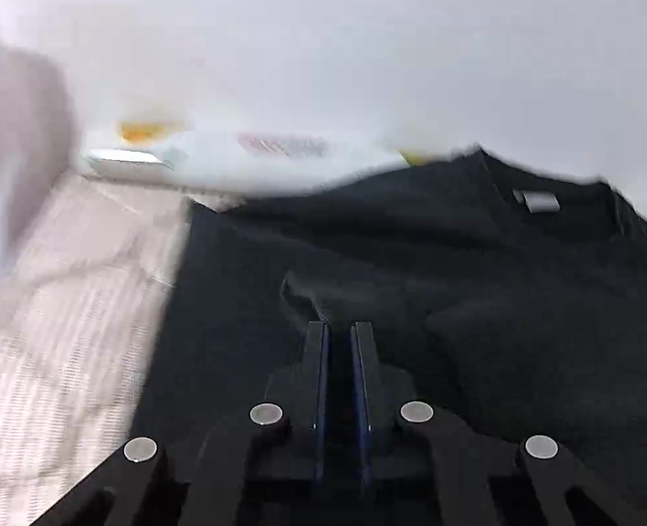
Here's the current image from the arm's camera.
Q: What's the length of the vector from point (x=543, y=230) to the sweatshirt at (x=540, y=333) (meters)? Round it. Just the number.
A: 0.12
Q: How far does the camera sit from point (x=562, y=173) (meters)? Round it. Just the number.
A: 0.38
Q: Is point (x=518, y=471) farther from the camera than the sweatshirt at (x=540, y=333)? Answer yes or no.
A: no
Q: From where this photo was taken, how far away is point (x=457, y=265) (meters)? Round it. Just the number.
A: 0.28
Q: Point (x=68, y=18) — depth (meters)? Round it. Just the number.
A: 0.25
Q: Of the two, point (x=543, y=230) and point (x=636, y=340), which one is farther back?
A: point (x=543, y=230)
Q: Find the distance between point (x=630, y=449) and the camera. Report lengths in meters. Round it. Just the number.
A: 0.17
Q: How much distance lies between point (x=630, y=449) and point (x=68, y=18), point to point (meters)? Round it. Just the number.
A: 0.53
